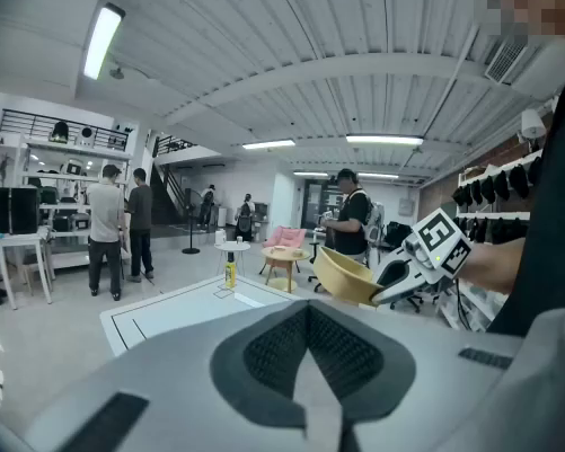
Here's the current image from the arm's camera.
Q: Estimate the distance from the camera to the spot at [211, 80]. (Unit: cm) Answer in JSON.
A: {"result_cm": 182}
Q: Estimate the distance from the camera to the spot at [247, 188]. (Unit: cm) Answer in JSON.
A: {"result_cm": 553}
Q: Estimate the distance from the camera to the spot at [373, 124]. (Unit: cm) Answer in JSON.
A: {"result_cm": 240}
